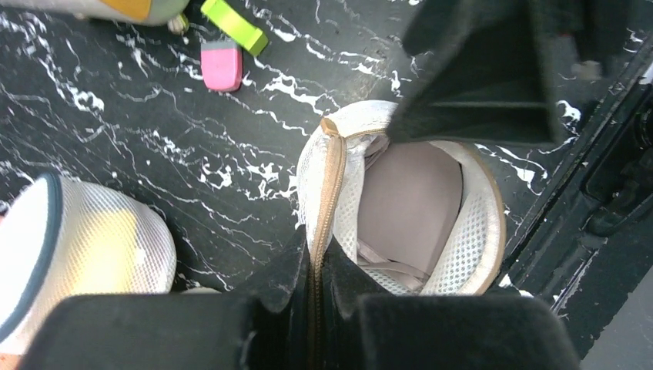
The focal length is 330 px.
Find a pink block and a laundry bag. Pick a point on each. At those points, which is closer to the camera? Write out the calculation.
Pink block: at (221, 58), depth ≈ 37.2 cm
Laundry bag: at (87, 244), depth ≈ 31.9 cm
Comparison: 31.9 < 37.2
Answer: laundry bag
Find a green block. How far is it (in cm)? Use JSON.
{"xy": [246, 34], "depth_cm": 37.4}
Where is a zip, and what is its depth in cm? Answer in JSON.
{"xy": [325, 220], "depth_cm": 11.2}
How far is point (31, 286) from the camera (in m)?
0.27
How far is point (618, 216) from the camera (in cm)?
34.8
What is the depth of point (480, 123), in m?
0.15
